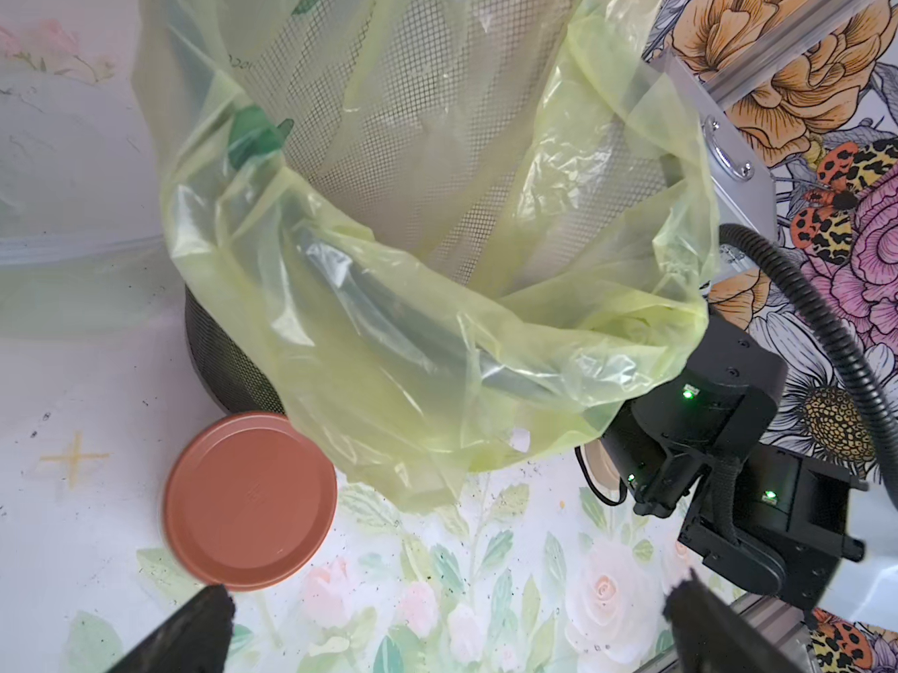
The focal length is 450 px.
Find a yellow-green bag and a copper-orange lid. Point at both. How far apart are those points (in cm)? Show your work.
Yellow-green bag: at (433, 191), depth ≈ 33.8 cm
Copper-orange lid: at (250, 498), depth ≈ 22.1 cm
Gap across the image ≈ 19.9 cm
Depth gap = 33.8 - 22.1 = 11.7 cm
Distance = sqrt(gap across the image^2 + depth gap^2) = sqrt(19.9^2 + 11.7^2) = 23.1 cm
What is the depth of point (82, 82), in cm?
34.4
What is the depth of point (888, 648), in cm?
60.4
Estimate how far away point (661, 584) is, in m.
0.525
